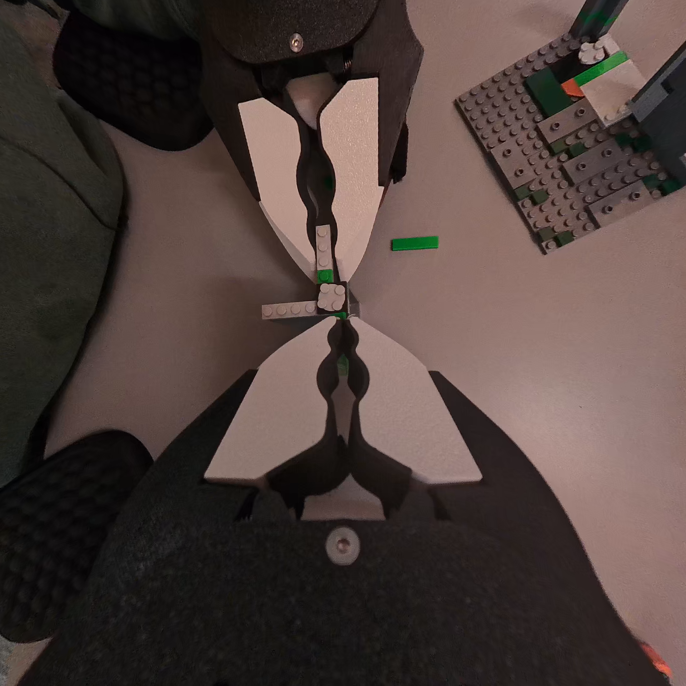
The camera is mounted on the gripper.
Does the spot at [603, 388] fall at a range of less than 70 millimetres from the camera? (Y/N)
N
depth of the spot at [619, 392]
18.0 centimetres
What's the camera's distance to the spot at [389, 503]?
7.2 centimetres
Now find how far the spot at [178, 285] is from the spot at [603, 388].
31.8 centimetres
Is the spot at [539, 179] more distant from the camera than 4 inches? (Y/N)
Y
